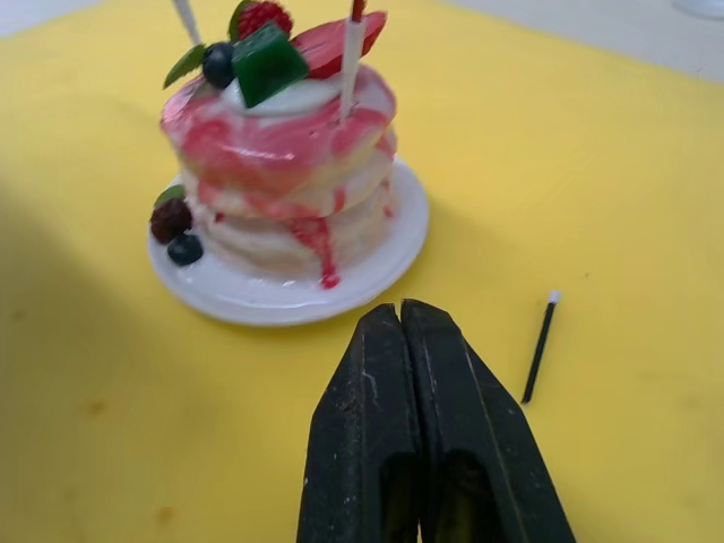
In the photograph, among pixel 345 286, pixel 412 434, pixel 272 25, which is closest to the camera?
pixel 412 434

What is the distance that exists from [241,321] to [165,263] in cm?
4.5

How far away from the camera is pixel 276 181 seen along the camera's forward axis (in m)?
0.14

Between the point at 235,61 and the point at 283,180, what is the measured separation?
0.122ft

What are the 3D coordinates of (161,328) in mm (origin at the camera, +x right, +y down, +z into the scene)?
(-78, 23, 169)

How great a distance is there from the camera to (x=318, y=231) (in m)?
0.16

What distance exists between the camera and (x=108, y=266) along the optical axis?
0.19 m

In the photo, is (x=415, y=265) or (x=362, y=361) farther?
(x=415, y=265)

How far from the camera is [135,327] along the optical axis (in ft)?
0.55

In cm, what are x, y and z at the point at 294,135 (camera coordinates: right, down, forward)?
(-2.1, -4.2, 13.7)

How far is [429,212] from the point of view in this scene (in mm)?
210

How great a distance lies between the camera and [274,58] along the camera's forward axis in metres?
0.13

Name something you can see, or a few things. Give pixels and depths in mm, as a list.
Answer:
- white plate (402, 242): 180 mm

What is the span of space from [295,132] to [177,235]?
7.6 centimetres

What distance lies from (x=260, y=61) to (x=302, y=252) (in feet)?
0.21

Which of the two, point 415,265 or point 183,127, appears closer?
point 183,127

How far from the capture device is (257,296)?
16.6 centimetres

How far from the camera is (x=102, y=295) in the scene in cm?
17.8
